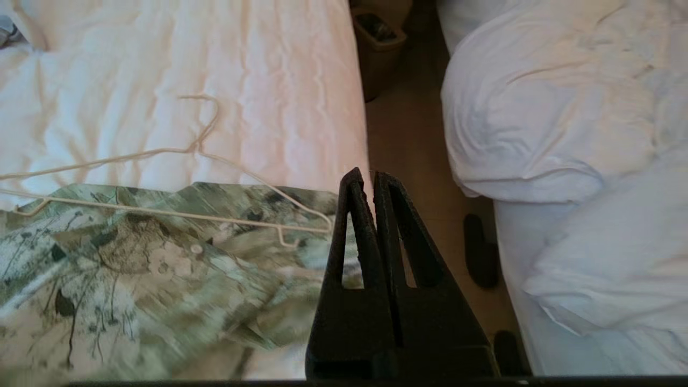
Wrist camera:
Operator: Is the gap between the camera and the shirt seen at column 134, row 269 smaller than 0.7 metres?
Robot: yes
Operator: Find the distance between pixel column 214, row 123 and the shirt seen at column 134, row 269. (Unit: meters) Roughly is fine.
Robot: 0.28
Operator: Say how far pixel column 199, row 142 is from pixel column 42, row 26. (Unit: meters) Roughly is fine.
Robot: 0.33
